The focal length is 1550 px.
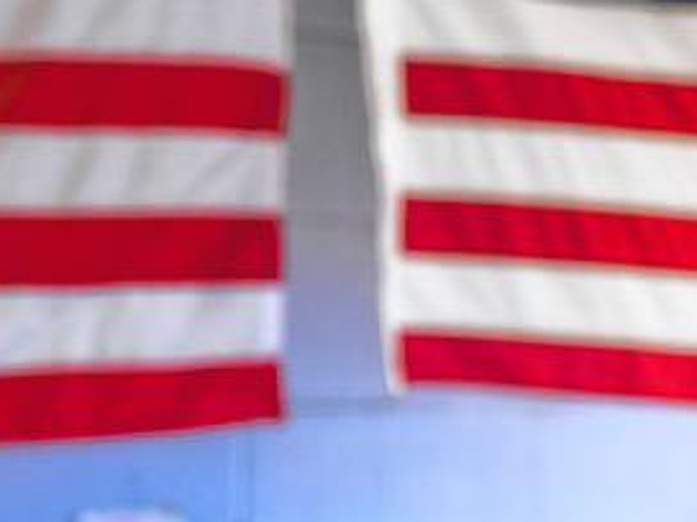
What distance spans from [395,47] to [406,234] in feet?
0.99

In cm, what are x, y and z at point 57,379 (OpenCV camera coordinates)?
(-43, 18, 226)

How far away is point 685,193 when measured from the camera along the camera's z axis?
103 inches

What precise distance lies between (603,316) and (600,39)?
46cm

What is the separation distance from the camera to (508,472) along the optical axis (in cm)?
328

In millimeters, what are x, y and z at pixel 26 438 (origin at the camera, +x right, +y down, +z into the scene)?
(-468, 260, 2229)

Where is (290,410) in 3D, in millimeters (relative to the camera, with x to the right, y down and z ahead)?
(-110, 282, 2923)

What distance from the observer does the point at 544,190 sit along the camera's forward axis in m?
2.54

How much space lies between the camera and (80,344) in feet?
7.48

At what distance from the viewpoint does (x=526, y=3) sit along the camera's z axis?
2.55 metres

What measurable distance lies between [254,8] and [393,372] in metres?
0.61

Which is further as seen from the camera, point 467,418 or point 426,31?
point 467,418

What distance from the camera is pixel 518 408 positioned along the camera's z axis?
10.9 ft

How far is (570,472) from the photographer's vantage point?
338 centimetres

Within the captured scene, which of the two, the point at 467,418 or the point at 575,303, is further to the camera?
the point at 467,418

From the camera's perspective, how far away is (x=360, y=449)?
9.97 feet

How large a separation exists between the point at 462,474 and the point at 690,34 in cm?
104

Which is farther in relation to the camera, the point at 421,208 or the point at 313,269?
the point at 313,269

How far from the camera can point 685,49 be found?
2631 mm

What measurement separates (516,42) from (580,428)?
3.76 feet

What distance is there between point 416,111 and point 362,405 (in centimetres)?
76
